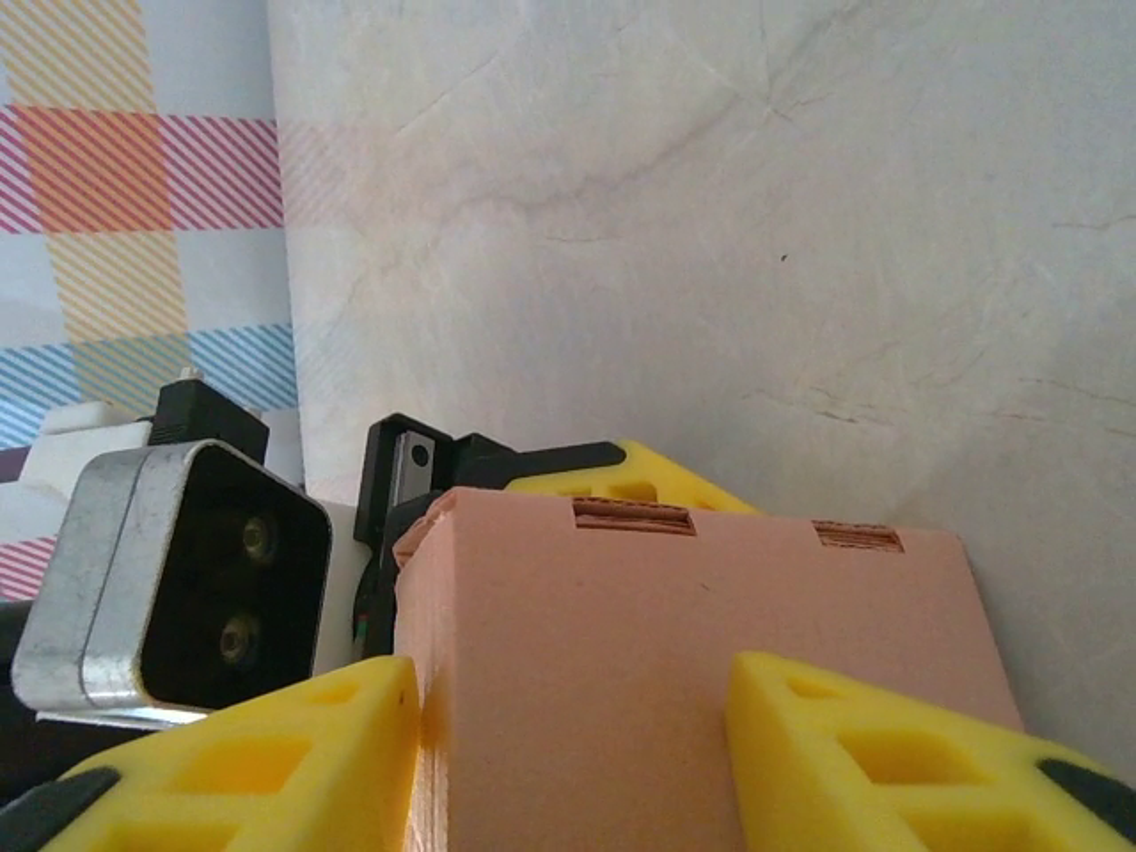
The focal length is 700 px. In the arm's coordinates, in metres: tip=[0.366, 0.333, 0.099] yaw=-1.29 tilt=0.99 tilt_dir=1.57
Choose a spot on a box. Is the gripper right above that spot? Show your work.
Box: pixel (574, 631)
Where the gripper would land: (924, 545)
Offset right in the image ≈ 0.001 m
Offset up in the image ≈ 0.009 m (measured in the arm's xy plane; from this camera angle, the point appears below the landing spot)
Image right, in the arm's axes = (cos(yaw), sin(yaw)) = (cos(-1.29), sin(-1.29)) = (0.277, -0.961)
Image up, in the arm's axes = (-sin(yaw), cos(yaw)) = (0.961, 0.277)
Move = offset right × image right + offset up × image up = 0.001 × (0.277, -0.961) + 0.009 × (0.961, 0.277) = (0.009, 0.002) m
New position = tip + move = (0.366, 0.333) + (0.009, 0.002) = (0.375, 0.335) m
Distance to move = √(0.009² + 0.002²) = 0.009 m
Lined up (within 0.02 m)? 0.009 < 0.02, so yes
